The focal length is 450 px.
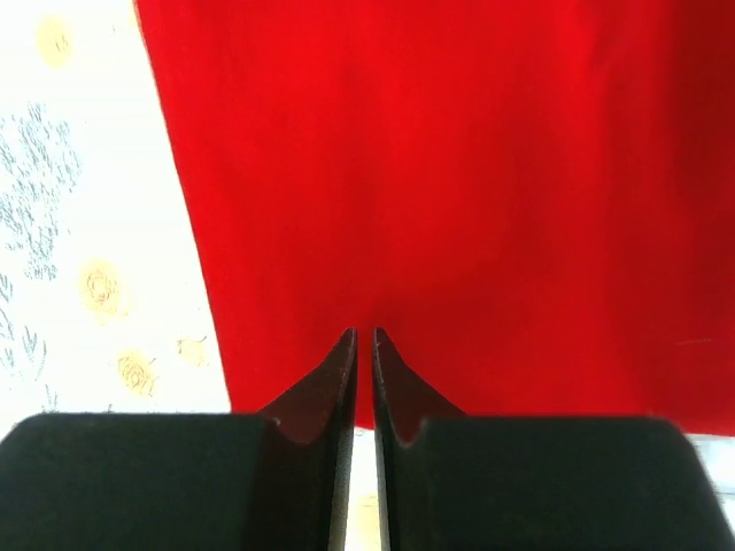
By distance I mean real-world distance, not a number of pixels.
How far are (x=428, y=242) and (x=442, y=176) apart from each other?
0.91 inches

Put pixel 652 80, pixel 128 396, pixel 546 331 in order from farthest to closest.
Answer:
pixel 128 396
pixel 546 331
pixel 652 80

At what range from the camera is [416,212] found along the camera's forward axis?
0.156 metres

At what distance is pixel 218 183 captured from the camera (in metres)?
0.169

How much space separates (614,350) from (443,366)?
0.057 metres

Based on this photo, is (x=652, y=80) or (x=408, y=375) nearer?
(x=408, y=375)

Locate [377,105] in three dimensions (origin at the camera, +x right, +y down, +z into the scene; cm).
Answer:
(0.3, -5.8, 14.9)

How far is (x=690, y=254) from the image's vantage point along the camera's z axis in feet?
0.441

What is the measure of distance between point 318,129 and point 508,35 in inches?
2.61

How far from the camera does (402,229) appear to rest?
159mm

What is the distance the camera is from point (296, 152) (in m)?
0.159

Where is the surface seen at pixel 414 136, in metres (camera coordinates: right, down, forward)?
(0.015, -0.048, 0.150)

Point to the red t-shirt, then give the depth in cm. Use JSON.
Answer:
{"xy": [458, 160], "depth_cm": 14.8}

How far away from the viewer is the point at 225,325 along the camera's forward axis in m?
0.185

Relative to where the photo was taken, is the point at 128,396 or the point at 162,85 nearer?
the point at 162,85

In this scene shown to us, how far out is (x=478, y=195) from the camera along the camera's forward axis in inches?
5.90

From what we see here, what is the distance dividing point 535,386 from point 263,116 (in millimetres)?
135

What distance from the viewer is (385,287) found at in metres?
0.164
